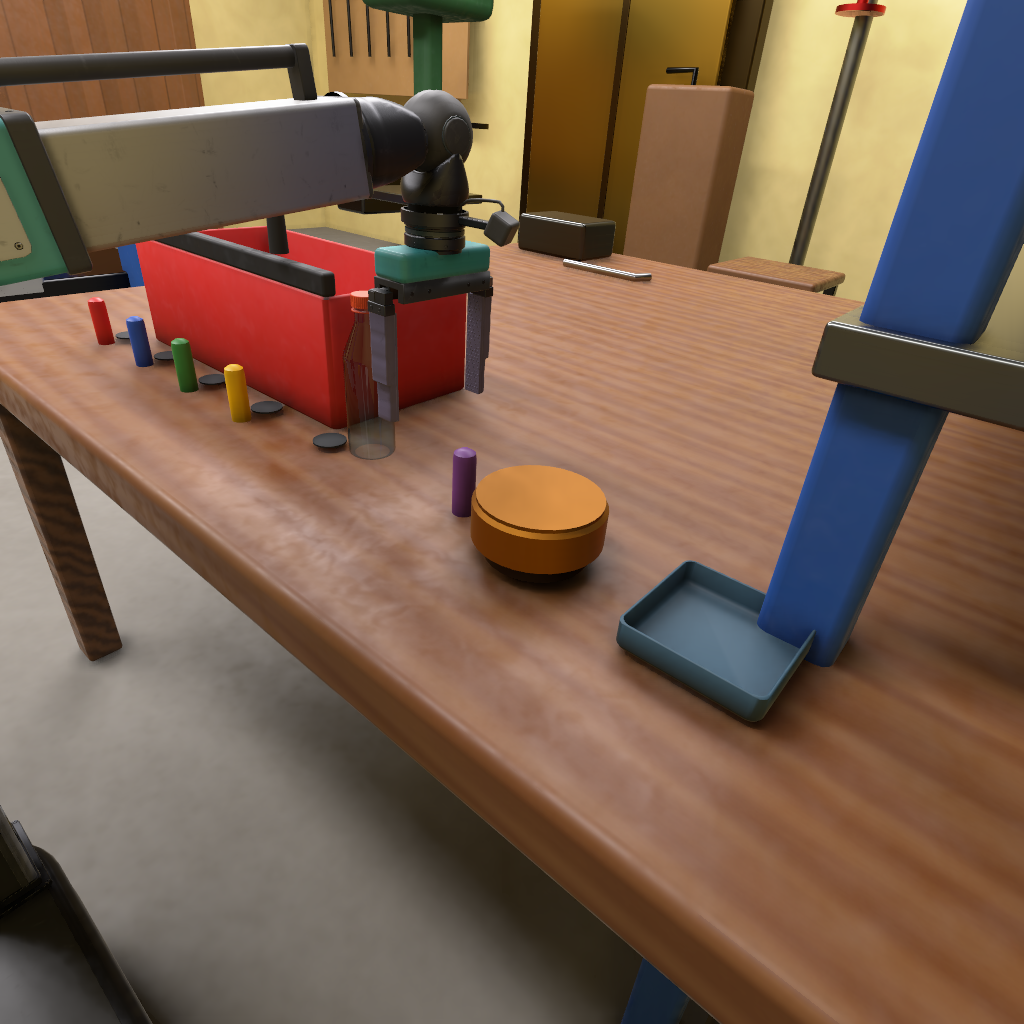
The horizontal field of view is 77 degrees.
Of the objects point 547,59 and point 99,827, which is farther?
point 547,59

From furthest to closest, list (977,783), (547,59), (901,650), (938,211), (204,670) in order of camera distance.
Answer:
(547,59), (204,670), (901,650), (977,783), (938,211)

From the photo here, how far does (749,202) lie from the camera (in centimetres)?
474.5

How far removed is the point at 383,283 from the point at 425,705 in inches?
16.60

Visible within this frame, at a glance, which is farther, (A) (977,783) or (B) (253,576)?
(B) (253,576)

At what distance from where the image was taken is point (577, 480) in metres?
0.664

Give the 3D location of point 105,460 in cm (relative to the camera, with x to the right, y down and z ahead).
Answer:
(-50.2, -6.4, 79.8)

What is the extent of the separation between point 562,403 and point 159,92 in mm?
6736

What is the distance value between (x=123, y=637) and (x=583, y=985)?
139.9 cm

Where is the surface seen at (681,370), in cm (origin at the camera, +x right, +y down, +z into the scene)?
(32.3, -26.9, 122.9)

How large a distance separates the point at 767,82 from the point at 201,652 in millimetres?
4975

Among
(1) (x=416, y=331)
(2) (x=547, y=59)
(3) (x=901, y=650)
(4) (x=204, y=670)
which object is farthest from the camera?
(2) (x=547, y=59)

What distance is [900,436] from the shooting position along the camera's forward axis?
1.471 feet

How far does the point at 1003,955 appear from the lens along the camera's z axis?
36.2 cm

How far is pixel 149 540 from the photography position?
6.917 ft

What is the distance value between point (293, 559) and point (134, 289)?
1201 mm

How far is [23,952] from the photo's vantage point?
846 millimetres

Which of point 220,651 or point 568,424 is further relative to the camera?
point 220,651

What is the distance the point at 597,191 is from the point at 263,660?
471.3cm

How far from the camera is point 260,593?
24.24 inches

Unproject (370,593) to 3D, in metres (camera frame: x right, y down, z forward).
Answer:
(-0.131, 0.075, 0.598)

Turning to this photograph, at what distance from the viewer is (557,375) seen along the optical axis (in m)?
1.157

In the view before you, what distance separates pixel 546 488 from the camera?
64.5cm
